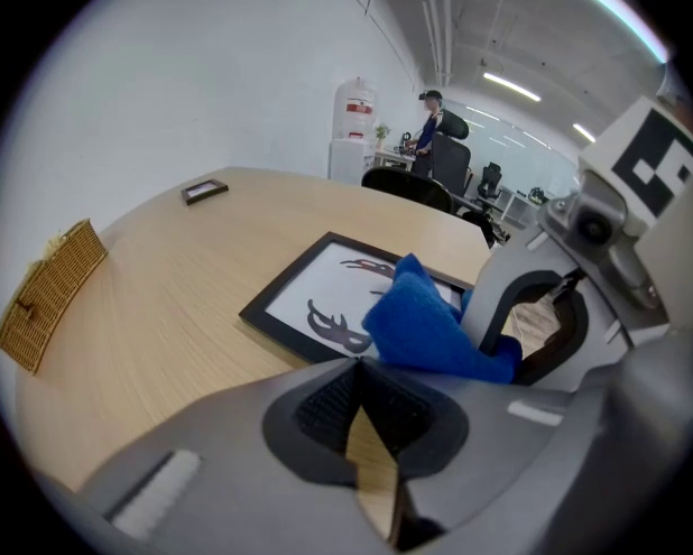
1. Range to the spot at (393, 352)?
~8.9 centimeters.
2. Depth-wise, how much farther is the spot at (450, 186) than the spot at (410, 359)?
~92.9 centimeters.
3. please estimate depth for the spot at (299, 281)
~16.9 centimeters.
4. is the spot at (253, 292) behind the spot at (299, 255) depth-wise
Return a boolean.
False
5. How far is the spot at (261, 187) from where the picture was taken?
~38.9 centimeters.
